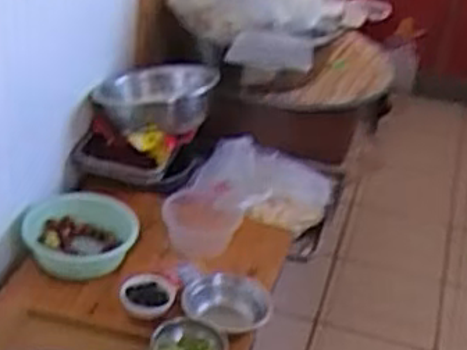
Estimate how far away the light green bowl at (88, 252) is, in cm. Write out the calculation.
Endpoints: (20, 234), (139, 234)
True span ≈ 24.0 cm
Span in pixels = 139 - 20 = 119 px
Focal length ≈ 840 px
Distance = focal length * true span / span in pixels = 840 * 24.0 / 119 = 169.4 cm
